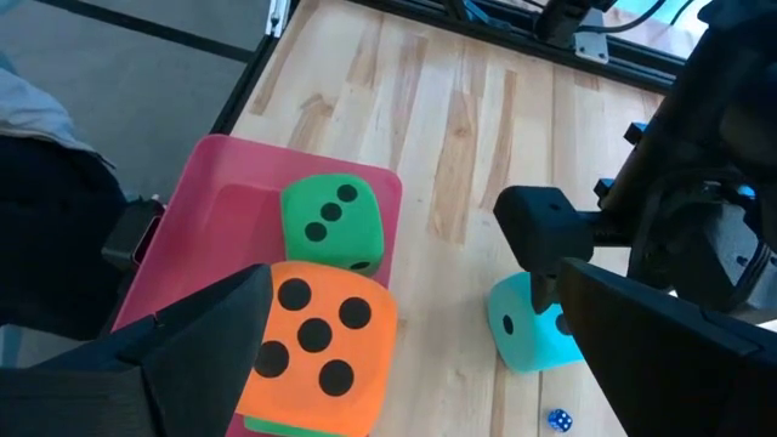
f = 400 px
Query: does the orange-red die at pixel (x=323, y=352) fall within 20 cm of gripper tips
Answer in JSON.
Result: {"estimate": true}
